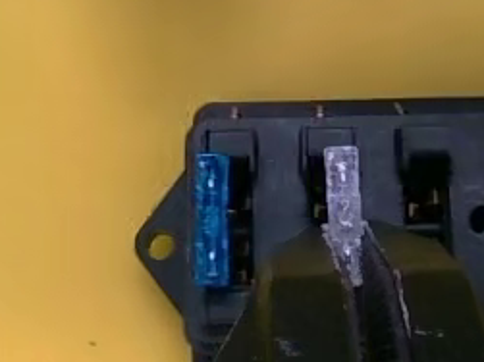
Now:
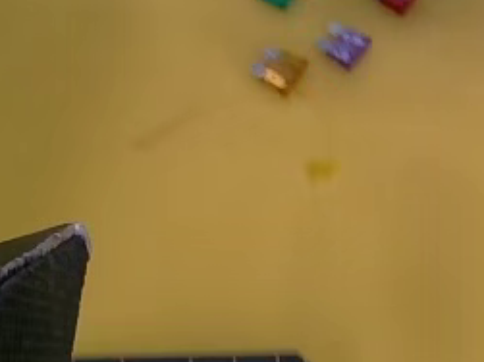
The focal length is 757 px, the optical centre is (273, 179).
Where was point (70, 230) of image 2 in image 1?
on the gripper
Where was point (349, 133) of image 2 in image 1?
out of view
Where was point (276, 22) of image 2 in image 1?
out of view
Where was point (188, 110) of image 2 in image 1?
out of view
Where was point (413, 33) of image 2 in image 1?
out of view
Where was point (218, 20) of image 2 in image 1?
out of view
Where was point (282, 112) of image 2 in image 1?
out of view
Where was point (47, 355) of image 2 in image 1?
on the gripper
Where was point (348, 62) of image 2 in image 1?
out of view
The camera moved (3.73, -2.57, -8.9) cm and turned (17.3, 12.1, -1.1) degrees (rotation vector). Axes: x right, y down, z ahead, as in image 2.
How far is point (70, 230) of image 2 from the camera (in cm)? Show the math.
Match in image 1: it moves with the camera, so can't triangulate
Depth by eye ≈ 10.0 cm
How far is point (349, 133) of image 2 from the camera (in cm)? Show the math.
Match in image 1: out of view, so can't triangulate
Depth by eye ≈ 29.0 cm
